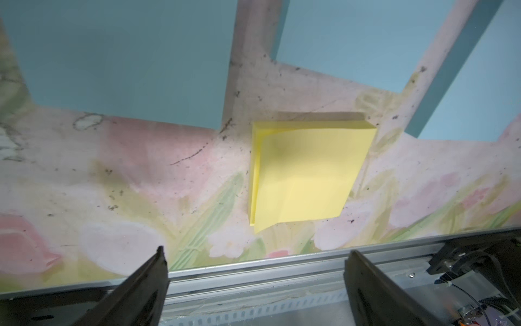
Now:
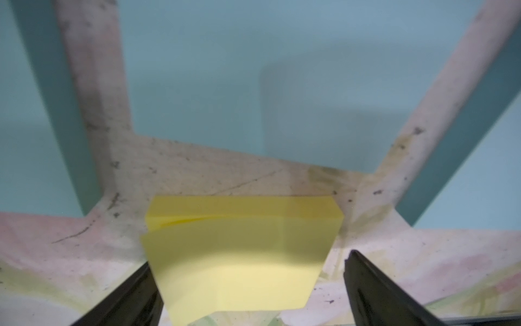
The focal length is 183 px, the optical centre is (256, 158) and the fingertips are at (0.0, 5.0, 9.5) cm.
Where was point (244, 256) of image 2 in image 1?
[309, 165]
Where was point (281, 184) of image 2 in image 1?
[337, 110]
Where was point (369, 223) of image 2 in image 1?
[387, 144]
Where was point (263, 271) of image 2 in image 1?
[319, 180]
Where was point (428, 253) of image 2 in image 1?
[421, 171]
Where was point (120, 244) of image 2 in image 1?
[218, 165]
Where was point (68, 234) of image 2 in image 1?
[185, 156]
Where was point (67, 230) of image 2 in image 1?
[185, 152]
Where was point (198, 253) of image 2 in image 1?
[283, 159]
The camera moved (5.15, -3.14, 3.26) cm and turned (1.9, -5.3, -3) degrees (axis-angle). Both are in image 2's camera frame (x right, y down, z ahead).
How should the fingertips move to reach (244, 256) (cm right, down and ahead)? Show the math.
In image 1: (309, 165)
Lens distortion: small
With the camera's turn undone = (309, 165) rotated by (-1.9, 5.3, 3) degrees = (327, 175)
Shift in x = 327 − 244 = 83 px
Pixels from centre = 327 − 256 = 71 px
Depth = (focal length × move right − pixels from centre × move ahead) / shift = (183 × 5.15 − 71 × 3.26) / 83 = (942.45 − 231.46) / 83 = 710.99 / 83 = 8.6 cm
Right of the camera ≈ -0.6 cm
Down from the camera ≈ 4.3 cm
Offset = (right, down, depth) − fingertips = (-0.6, 4.3, 8.6) − (0.0, 5.0, 9.5) = (-0.6, -0.7, -0.9) cm
Between the fingers? maybe
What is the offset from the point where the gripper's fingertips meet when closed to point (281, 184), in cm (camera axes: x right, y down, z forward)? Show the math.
In image 1: (337, 110)
Lens distortion: small
With the camera's turn undone = (337, 110) rotated by (-1.9, 5.3, 3) degrees = (360, 119)
Shift in x = 360 − 281 = 79 px
Pixels from centre = 360 − 256 = 104 px
Depth = (focal length × move right − pixels from centre × move ahead) / shift = (183 × 5.15 − 104 × 3.26) / 79 = (942.45 − 339.04) / 79 = 603.41 / 79 = 7.6 cm
Right of the camera = (x − centre x) × depth / focal length = (281 − 256) × 7.6 / 183 = 1.0 cm
Down from the camera = (y − centre y) × depth / focal length = (184 − 158) × 7.6 / 183 = 1.1 cm
Offset = (right, down, depth) − fingertips = (1.0, 1.1, 7.6) − (0.0, 5.0, 9.5) = (1.0, -3.9, -1.9) cm
Between the fingers? no
